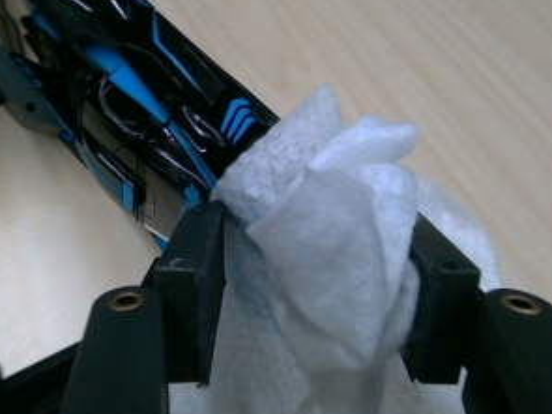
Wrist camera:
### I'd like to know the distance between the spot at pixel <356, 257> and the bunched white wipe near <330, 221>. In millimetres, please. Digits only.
8

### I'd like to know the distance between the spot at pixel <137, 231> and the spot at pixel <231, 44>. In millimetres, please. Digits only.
121

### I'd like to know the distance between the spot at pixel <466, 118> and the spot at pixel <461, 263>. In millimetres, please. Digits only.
170

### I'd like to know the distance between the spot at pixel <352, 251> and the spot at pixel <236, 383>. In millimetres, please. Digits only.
40

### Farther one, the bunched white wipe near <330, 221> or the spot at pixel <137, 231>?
spot at pixel <137, 231>

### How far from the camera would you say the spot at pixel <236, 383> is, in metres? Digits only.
0.090

